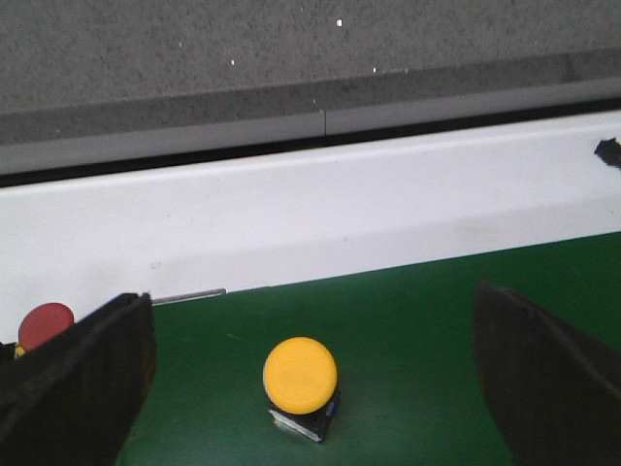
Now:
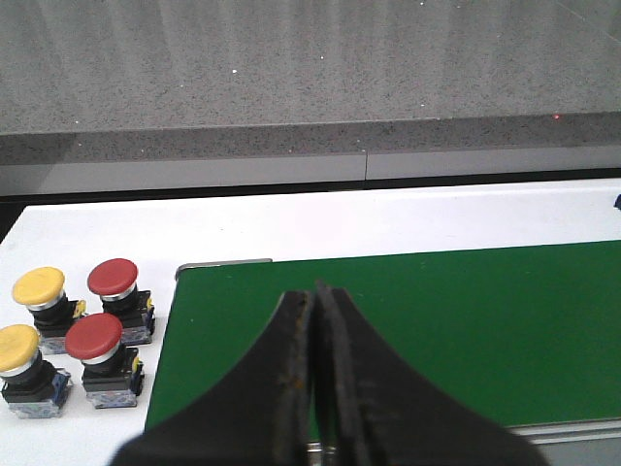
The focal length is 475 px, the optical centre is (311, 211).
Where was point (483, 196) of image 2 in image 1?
[456, 148]
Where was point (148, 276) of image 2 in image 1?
[92, 283]
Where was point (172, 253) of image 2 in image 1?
[115, 251]
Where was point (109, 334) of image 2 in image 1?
hidden
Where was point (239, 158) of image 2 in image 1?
[176, 128]
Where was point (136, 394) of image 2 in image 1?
hidden
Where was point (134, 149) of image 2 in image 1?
[46, 129]
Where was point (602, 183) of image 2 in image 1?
[584, 121]
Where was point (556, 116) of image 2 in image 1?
[541, 57]
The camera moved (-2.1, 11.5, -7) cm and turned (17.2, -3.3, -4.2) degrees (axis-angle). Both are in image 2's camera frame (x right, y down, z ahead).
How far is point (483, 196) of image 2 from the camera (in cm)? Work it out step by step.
Same point in image 1: (456, 148)
Lens distortion: small
Corrected for the turn = (456, 148) rotated by (-17.2, 3.3, 4.2) degrees = (487, 304)
Parallax in y = 304 − 196 = 108 px
Pixels from centre = 304 − 211 = 93 px
Depth = (focal length × move down − pixels from centre × move ahead) ÷ parallax = (475 × 11.5 − 93 × (-7)) ÷ 108 = (5462.5 − (-651)) ÷ 108 = 6113.5 ÷ 108 = 56.6 cm
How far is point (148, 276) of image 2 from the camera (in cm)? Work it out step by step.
Same point in image 1: (92, 283)
Lens distortion: small
Corrected for the turn = (92, 283) rotated by (-17.2, 3.3, 4.2) degrees = (96, 419)
Parallax in y = 419 − 276 = 143 px
Pixels from centre = 419 − 211 = 208 px
Depth = (focal length × move down − pixels from centre × move ahead) ÷ parallax = (475 × 11.5 − 208 × (-7)) ÷ 143 = (5462.5 − (-1456)) ÷ 143 = 6918.5 ÷ 143 = 48.4 cm
